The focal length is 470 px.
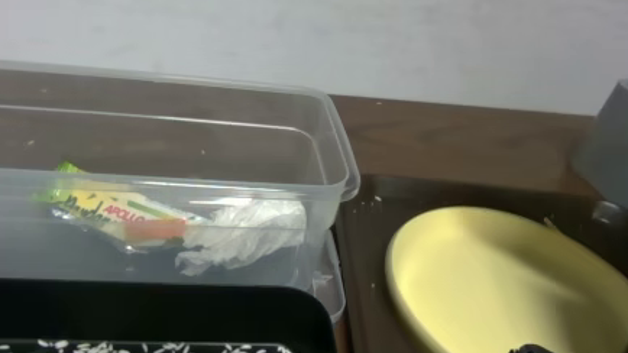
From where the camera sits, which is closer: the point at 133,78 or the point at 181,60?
the point at 133,78

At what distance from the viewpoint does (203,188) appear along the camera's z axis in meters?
0.246

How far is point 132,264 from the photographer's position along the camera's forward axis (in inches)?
10.68

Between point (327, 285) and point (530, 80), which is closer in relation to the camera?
point (327, 285)

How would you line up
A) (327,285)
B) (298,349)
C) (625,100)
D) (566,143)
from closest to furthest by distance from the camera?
(298,349) → (327,285) → (625,100) → (566,143)

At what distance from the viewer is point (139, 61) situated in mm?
563

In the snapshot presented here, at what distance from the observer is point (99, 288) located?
0.247 metres

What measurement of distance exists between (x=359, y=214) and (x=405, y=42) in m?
0.289

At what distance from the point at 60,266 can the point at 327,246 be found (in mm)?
180

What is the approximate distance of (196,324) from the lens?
0.265m

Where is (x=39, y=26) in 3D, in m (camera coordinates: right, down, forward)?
(-0.314, -0.171, 0.525)

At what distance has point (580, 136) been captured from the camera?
24.96 inches

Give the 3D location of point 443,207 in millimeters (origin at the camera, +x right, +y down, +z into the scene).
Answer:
(117, 29, 437)

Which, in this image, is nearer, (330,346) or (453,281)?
(330,346)

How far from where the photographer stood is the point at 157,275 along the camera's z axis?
279 mm

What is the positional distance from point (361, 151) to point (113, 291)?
1.041 feet

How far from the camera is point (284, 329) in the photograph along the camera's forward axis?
0.275m

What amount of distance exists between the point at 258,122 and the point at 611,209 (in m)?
0.347

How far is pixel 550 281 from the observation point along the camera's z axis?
37.2 centimetres

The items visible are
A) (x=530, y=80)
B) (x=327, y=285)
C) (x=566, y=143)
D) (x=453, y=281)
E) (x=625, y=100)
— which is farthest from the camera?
(x=530, y=80)

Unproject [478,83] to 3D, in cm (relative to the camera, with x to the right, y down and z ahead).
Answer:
(21.6, -12.2, 64.8)

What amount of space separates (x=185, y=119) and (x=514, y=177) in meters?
0.352

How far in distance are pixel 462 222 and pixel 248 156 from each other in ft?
0.622
